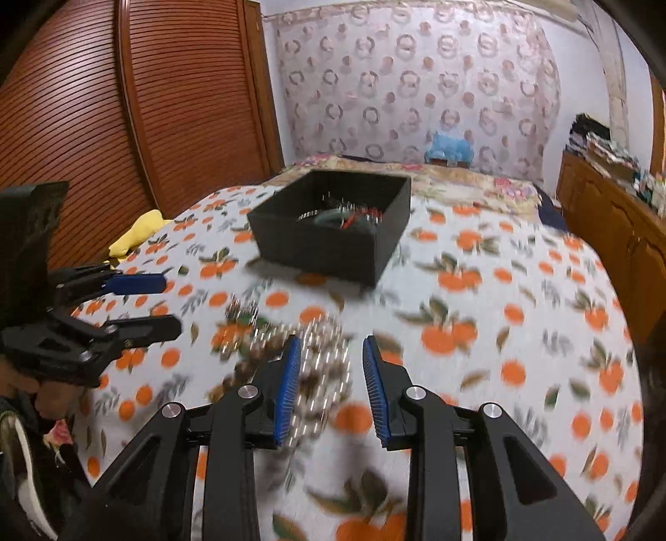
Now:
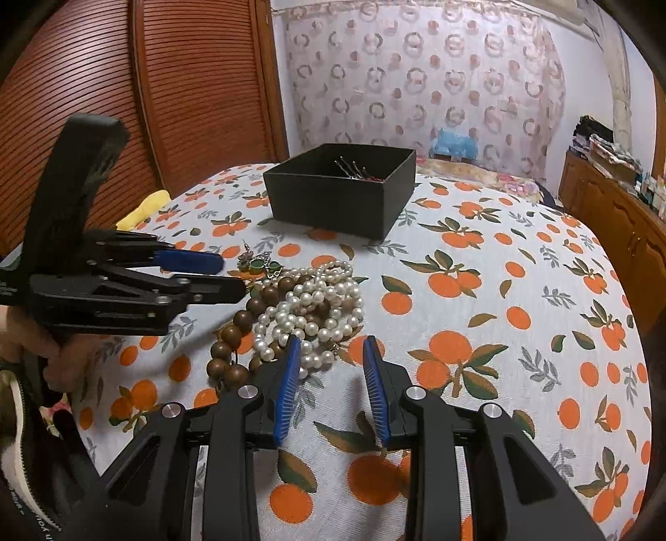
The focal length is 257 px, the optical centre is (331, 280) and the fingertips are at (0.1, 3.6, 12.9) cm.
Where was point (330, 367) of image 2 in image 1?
[319, 436]
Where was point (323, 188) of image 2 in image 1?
[309, 234]
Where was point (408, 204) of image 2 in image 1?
[403, 237]
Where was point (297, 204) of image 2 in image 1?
[284, 248]
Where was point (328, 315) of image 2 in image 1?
[316, 383]
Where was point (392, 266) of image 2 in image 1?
[383, 319]
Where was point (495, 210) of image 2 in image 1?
[495, 239]
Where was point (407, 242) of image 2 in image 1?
[401, 288]
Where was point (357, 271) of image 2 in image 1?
[347, 327]
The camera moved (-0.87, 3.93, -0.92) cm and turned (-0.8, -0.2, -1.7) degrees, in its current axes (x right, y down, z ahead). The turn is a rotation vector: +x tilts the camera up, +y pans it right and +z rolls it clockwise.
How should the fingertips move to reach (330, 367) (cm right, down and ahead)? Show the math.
Match in image 1: (319, 436)
Lens distortion: too large to triangulate
Depth: about 14.2 cm
Right of the camera: about -0.1 cm
Down from the camera: about 5.0 cm
Offset = (right, down, depth) - fingertips = (-0.1, 5.0, 14.2) - (0.1, 3.6, 12.9) = (-0.2, 1.4, 1.3) cm
Would closing now pinch that exact spot? maybe
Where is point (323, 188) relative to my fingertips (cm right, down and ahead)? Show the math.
Match in image 1: (309, 234)
Lens distortion: too large to triangulate
Depth: about 21.6 cm
Right of the camera: about -0.8 cm
Down from the camera: about -8.1 cm
Offset = (right, down, depth) - fingertips = (-0.8, -8.1, 21.6) - (0.1, 3.6, 12.9) = (-0.9, -11.7, 8.7) cm
Would closing now pinch that exact spot? no
